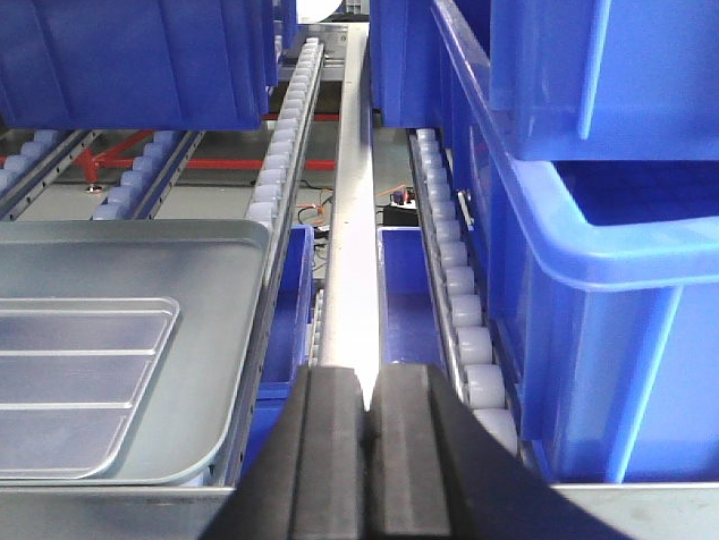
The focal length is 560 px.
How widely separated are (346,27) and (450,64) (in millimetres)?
669

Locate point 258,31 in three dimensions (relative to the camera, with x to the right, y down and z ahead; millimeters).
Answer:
(-116, -273, 635)

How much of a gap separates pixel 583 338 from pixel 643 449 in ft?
0.260

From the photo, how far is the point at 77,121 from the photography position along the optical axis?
0.658 metres

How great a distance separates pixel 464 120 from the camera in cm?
51.5

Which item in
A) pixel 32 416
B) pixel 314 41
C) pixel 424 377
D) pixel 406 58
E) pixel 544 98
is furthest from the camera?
pixel 314 41

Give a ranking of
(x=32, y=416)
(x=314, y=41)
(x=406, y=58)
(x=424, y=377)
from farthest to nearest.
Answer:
1. (x=314, y=41)
2. (x=406, y=58)
3. (x=32, y=416)
4. (x=424, y=377)

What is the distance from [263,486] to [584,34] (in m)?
0.219

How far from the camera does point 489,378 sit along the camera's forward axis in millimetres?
370

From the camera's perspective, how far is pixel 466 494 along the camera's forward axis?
72 mm

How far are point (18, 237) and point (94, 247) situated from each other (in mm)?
70

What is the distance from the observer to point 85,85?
63.4 cm

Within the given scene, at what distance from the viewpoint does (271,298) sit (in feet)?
1.421

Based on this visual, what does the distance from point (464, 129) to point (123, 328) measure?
33.6cm

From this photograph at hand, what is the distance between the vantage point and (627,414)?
0.256 metres

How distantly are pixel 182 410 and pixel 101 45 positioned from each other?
46.3 cm

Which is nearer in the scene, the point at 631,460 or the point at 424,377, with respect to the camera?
the point at 424,377

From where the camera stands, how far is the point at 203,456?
0.299 m

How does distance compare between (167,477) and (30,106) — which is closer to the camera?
(167,477)

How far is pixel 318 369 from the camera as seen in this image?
10.6 centimetres

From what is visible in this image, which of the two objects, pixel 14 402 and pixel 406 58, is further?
pixel 406 58

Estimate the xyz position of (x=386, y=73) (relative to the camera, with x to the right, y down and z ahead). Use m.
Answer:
(0.031, -0.231, 0.650)

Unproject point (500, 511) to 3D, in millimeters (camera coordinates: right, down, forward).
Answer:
(17, 29, 68)
